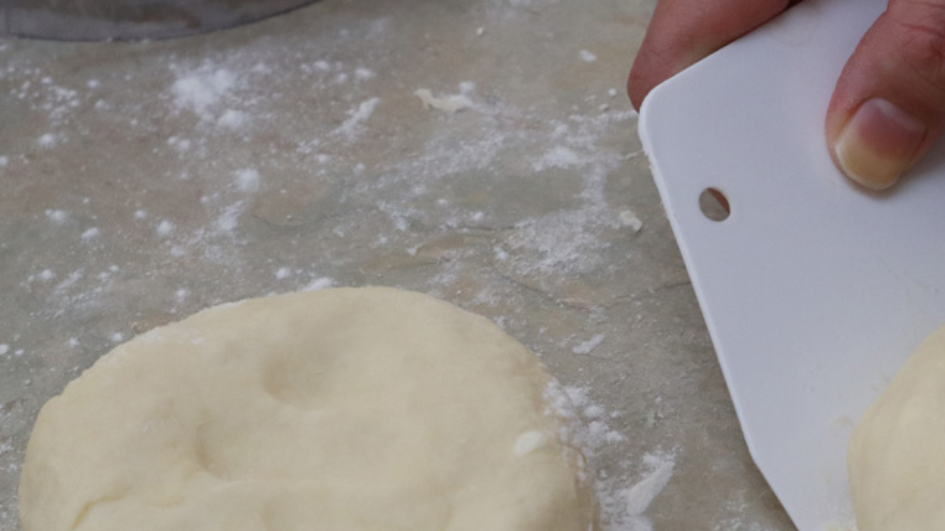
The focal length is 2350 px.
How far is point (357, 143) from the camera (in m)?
0.654
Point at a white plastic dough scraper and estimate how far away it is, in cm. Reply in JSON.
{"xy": [900, 245], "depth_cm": 57.2}
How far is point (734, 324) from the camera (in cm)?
55.3
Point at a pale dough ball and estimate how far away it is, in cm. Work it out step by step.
Pixel: (316, 519)
Endpoints: (25, 519), (596, 519)
Size in the image = 596 - 25 = 571 px
Actual size ≈ 12.5 cm
Depth = focal length * actual size / size in the image = 2350 * 12.5 / 571 = 51.4 cm
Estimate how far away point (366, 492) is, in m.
0.516
